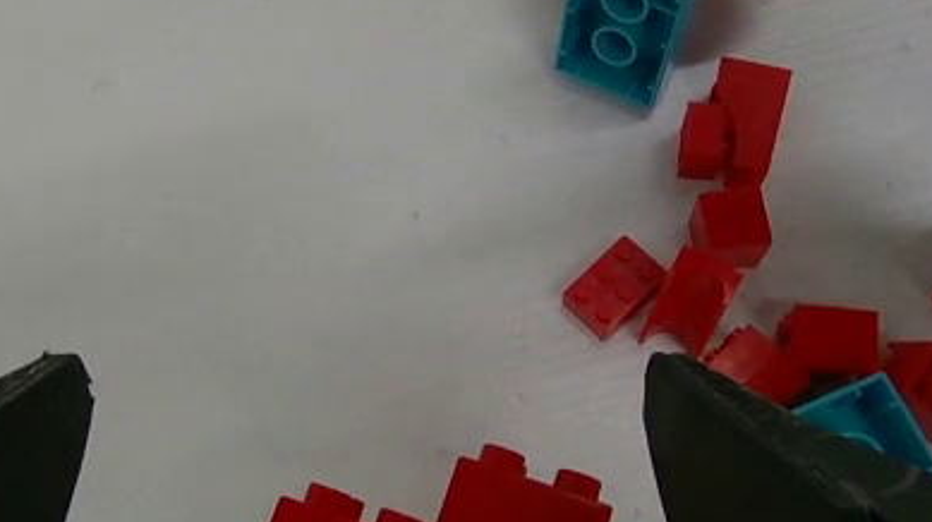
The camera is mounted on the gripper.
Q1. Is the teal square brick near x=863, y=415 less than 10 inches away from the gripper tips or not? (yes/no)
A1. Yes

